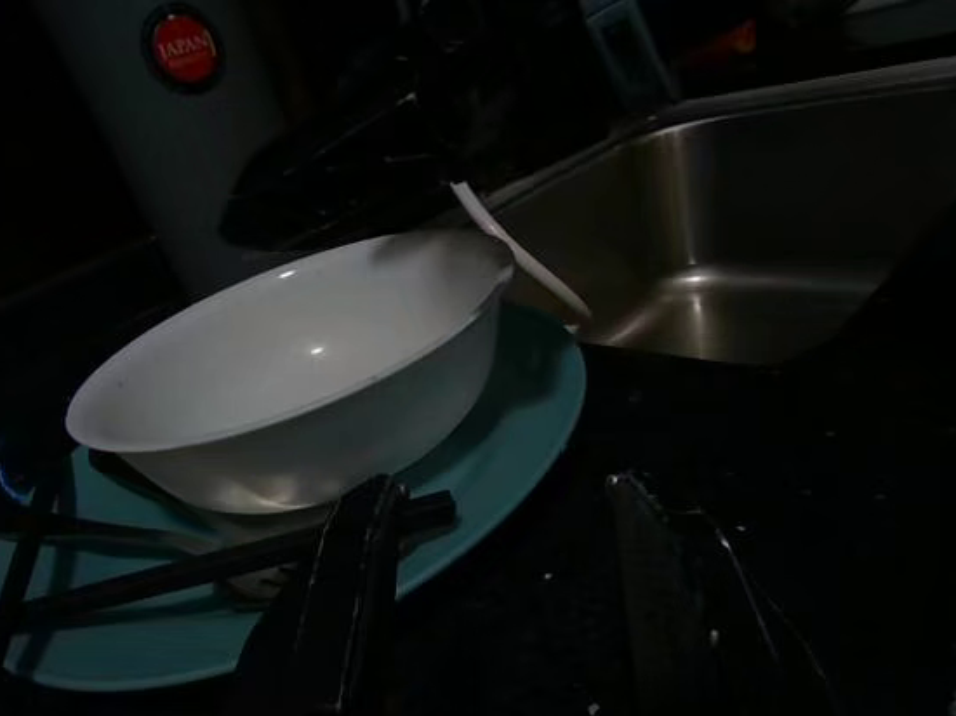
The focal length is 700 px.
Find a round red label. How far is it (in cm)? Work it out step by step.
Pixel: (185, 51)
Edges: (152, 48), (218, 48)
Apparent span = 218 - 152 = 66 px
Physical span ≈ 3.7 cm
Depth = focal length × physical span / apparent span = 700 × 3.7 / 66 = 39.2 cm
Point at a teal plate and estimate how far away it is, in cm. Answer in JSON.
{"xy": [185, 635], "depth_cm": 18.1}
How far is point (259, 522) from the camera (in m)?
0.22
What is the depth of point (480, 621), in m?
0.17
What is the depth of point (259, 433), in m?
0.18
